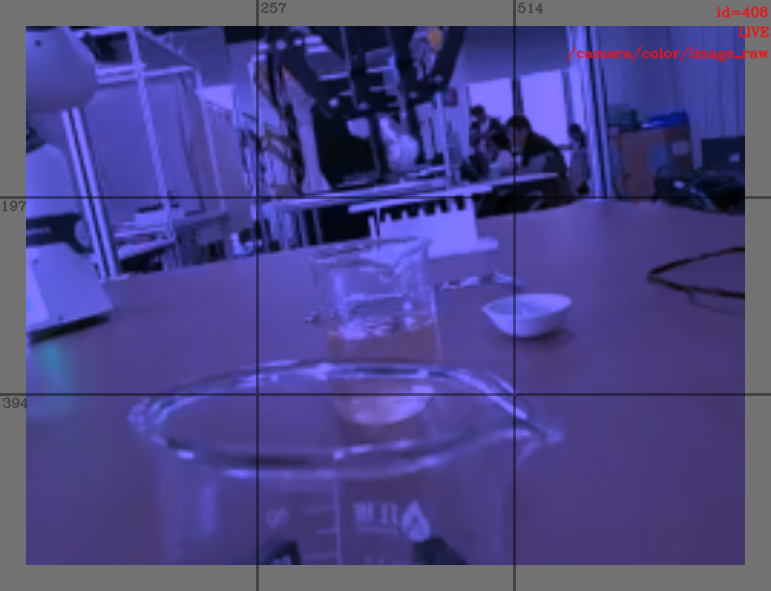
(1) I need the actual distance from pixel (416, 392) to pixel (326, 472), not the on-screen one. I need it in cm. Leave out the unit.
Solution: 6.0
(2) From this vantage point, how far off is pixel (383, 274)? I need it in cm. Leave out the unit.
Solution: 38.5
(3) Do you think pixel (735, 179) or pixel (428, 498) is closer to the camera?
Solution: pixel (428, 498)
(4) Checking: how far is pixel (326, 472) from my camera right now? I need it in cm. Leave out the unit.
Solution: 10.9
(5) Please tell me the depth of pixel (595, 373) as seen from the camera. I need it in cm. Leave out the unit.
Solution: 42.1
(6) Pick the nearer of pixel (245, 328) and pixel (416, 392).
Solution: pixel (416, 392)
